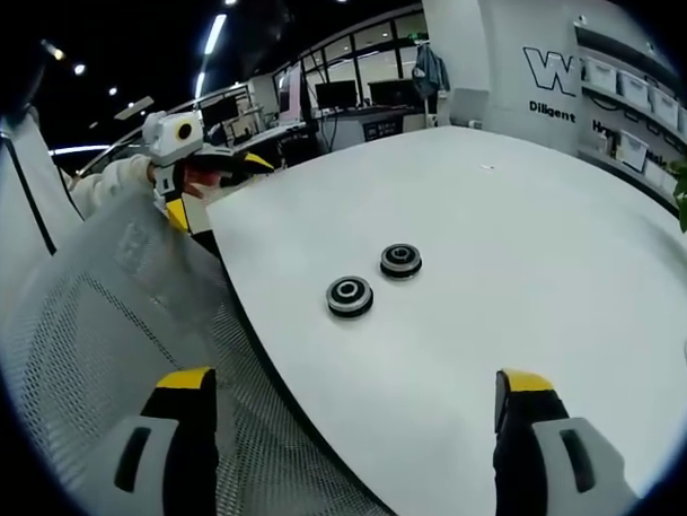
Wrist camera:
<question>Camera-to-spot at (404,290) range? No need to be exact. Say it as you would aloud.</question>
<answer>twenty-three centimetres</answer>
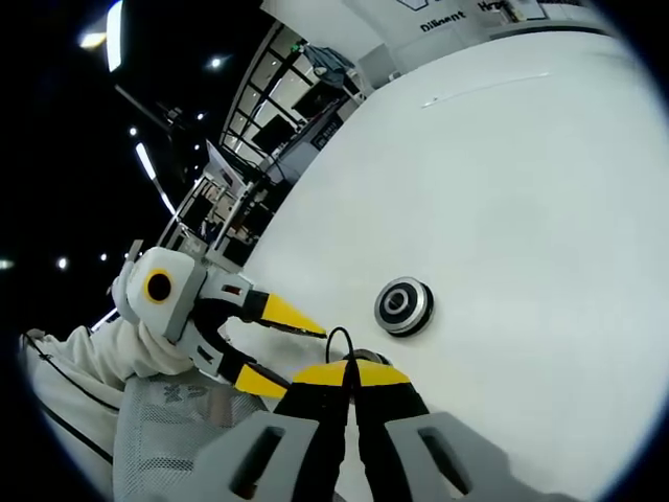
<question>Camera-to-spot at (351,231) range? No need to be exact. Say it as you would aloud.</question>
<answer>twenty-eight centimetres</answer>
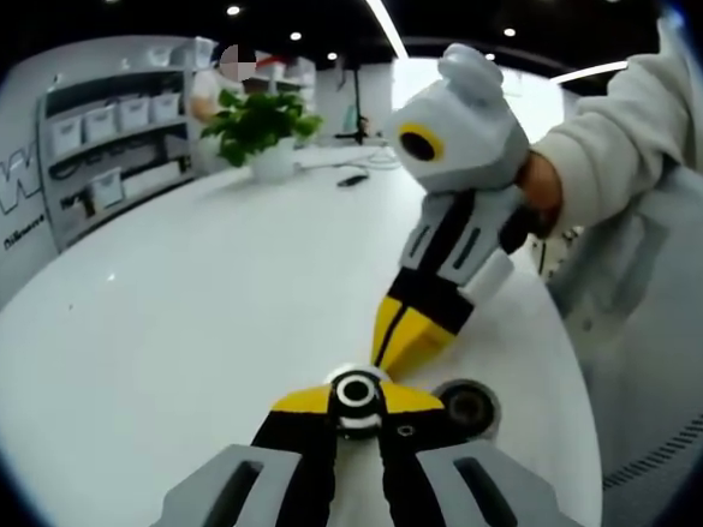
<question>Camera-to-spot at (152,311) range? No need to be exact. Say it as you would aloud.</question>
<answer>twenty-one centimetres</answer>
